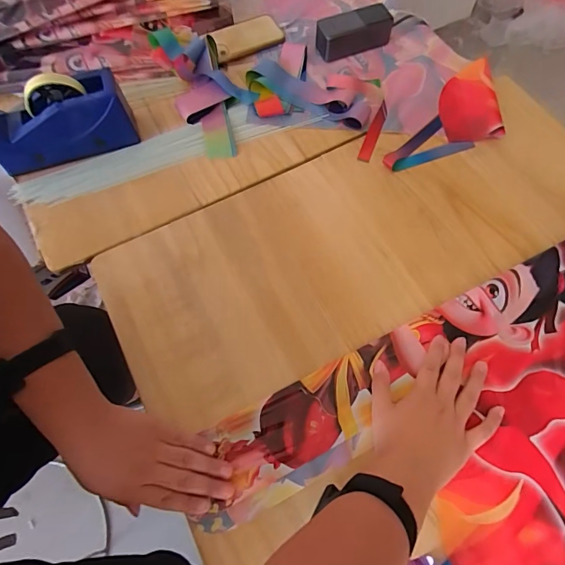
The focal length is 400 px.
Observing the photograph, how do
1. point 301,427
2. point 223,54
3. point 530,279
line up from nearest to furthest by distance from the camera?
1. point 301,427
2. point 530,279
3. point 223,54

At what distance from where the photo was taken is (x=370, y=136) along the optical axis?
64.2 centimetres

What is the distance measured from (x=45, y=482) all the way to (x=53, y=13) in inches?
37.61

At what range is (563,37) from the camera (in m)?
1.395

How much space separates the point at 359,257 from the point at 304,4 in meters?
0.556

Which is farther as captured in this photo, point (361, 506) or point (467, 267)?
point (467, 267)

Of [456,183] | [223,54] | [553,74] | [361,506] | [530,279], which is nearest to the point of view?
[361,506]

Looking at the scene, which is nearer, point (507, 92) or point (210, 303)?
point (210, 303)

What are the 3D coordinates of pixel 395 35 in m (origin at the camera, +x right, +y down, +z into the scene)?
(0.209, -0.458, 0.730)

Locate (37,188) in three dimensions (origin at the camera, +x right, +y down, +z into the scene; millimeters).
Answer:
(-368, -142, 608)

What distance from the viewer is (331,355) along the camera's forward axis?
510 mm

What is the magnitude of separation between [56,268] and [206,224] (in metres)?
0.217

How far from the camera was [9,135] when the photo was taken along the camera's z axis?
556mm

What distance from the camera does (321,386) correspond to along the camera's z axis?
49.6 cm

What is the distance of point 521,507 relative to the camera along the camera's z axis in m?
0.444

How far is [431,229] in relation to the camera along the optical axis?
58.1 centimetres

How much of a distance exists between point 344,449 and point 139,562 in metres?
0.270

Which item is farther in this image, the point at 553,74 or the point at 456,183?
the point at 553,74

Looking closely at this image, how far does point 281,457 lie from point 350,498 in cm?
12.7

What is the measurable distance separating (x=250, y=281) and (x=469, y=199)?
34.7 centimetres

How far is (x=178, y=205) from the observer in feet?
1.973

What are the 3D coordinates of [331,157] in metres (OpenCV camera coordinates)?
(0.079, -0.200, 0.636)

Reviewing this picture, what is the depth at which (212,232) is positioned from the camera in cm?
58.3
